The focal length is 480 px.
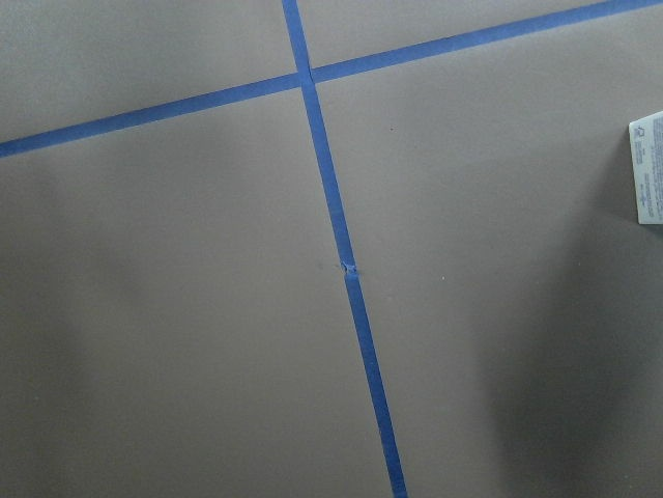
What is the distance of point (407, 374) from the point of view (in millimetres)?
341

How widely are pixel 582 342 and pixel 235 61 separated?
1.016 feet

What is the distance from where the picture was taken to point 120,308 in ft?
1.115

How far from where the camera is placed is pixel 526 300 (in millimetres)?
337

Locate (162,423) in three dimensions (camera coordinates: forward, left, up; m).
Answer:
(0.345, 0.122, -0.123)

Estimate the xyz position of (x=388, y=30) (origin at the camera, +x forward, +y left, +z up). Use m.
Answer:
(0.326, -0.039, 0.150)

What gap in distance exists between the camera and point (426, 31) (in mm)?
326

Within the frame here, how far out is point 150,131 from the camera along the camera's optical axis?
33.2 cm

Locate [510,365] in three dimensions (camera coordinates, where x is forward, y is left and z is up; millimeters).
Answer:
(340, -126, -80)

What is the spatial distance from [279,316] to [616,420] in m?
0.251

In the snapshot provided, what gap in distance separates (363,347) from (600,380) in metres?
0.169

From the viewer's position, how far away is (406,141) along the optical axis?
331 millimetres

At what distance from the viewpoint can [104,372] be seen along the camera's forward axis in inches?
13.49

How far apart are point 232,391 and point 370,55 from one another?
0.252m

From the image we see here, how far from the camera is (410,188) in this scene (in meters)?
0.333

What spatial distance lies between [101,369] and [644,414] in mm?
388

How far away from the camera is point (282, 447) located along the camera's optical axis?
34.5cm

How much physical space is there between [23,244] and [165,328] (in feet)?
0.379
